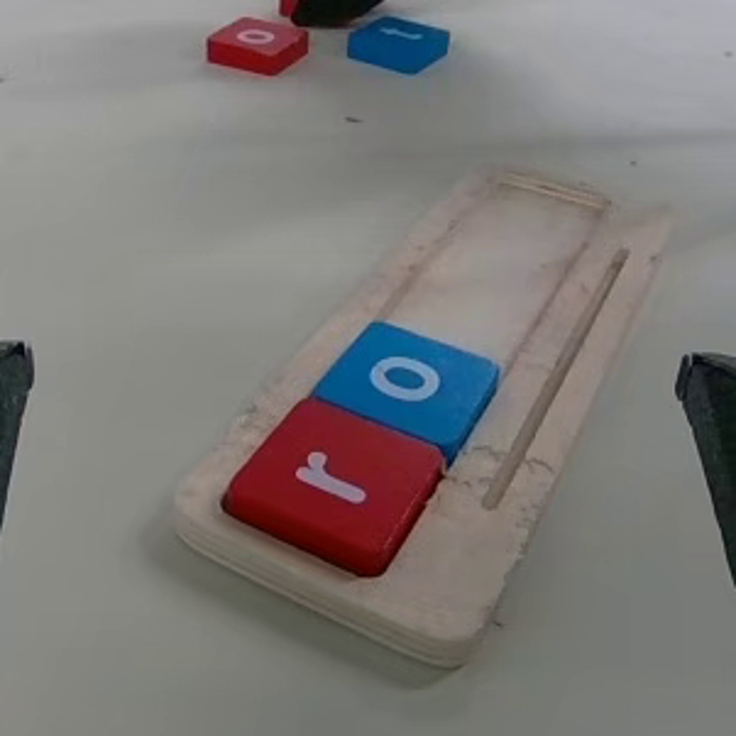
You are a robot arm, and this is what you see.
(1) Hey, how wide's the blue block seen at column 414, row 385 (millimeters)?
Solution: 30
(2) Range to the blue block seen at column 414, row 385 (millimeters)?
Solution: 188
